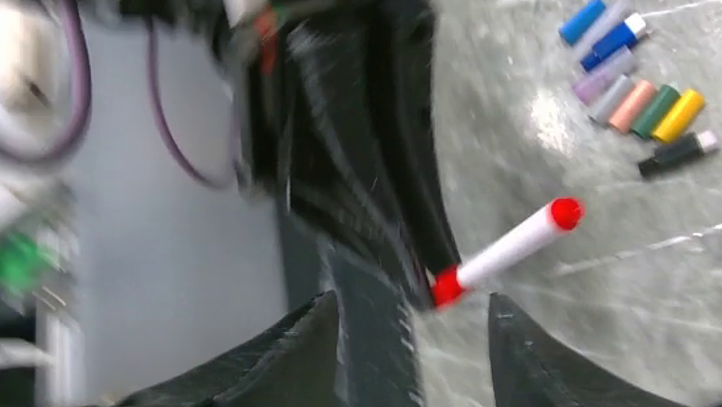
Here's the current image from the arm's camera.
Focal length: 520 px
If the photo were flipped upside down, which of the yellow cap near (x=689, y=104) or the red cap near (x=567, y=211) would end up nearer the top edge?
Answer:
the red cap
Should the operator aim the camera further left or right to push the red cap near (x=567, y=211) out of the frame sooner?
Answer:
left
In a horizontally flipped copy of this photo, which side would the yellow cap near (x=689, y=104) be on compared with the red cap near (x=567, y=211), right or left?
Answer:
left
